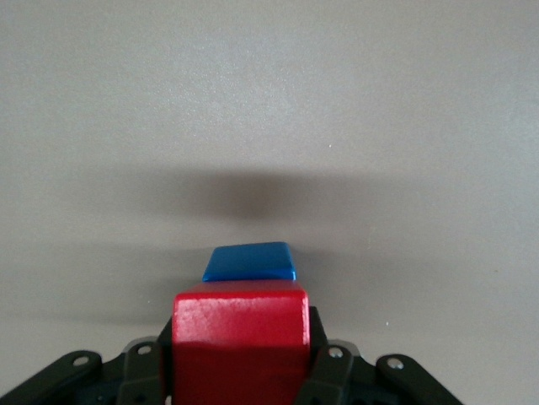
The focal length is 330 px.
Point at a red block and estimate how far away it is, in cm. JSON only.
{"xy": [240, 332], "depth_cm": 12.1}
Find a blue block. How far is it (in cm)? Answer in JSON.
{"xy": [255, 261], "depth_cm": 18.1}
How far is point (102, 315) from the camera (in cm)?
22.1
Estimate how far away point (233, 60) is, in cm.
19.4
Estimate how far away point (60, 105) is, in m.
0.194
